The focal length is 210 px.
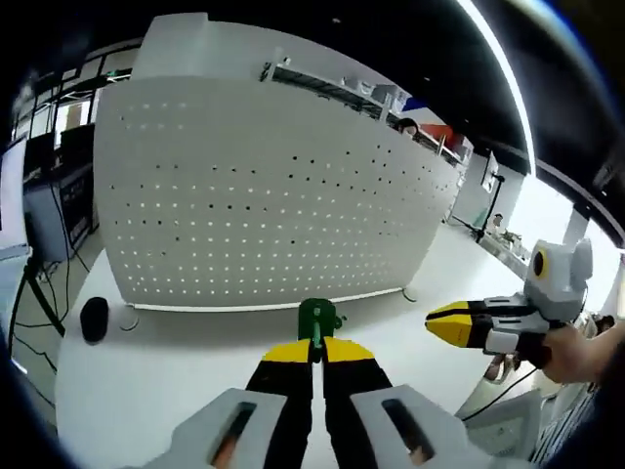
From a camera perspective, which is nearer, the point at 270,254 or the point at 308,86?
the point at 270,254

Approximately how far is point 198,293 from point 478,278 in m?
1.126

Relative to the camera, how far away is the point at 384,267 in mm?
466

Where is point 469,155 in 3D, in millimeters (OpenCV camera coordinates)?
(3684, -2052, 3569)

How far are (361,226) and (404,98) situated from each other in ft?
10.025

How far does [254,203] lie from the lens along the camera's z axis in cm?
27.2

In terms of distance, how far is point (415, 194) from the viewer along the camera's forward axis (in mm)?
384

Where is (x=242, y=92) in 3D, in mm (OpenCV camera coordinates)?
(-85, -177, 186)

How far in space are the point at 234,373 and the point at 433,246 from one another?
3.531ft

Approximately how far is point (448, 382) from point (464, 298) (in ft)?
1.390

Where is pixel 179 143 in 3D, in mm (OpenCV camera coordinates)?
(-163, -119, 189)

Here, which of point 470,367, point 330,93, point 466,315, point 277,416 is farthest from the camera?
point 330,93

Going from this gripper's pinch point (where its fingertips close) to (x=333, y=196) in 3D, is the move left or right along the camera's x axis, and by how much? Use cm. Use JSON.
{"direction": "right", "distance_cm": 3.2}

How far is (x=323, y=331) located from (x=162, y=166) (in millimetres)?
256

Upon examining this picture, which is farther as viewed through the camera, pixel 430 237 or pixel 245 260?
pixel 430 237

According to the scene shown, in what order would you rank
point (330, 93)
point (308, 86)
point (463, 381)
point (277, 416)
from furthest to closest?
point (330, 93) → point (308, 86) → point (463, 381) → point (277, 416)

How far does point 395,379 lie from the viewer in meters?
0.296

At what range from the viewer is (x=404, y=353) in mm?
356

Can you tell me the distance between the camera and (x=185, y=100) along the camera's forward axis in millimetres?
162

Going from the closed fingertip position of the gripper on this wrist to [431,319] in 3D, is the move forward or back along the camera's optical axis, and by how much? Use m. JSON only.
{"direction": "forward", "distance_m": 0.046}

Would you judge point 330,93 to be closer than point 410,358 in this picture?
No

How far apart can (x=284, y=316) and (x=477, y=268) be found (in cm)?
112.9

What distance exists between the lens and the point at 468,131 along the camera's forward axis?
313.6cm

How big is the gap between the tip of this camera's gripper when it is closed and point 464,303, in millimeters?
167

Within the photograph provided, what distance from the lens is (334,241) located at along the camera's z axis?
1.192 feet

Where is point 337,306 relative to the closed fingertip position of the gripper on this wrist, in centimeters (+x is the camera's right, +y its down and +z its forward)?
(5.4, 9.3, 32.2)

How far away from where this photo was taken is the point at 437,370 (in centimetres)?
31.7
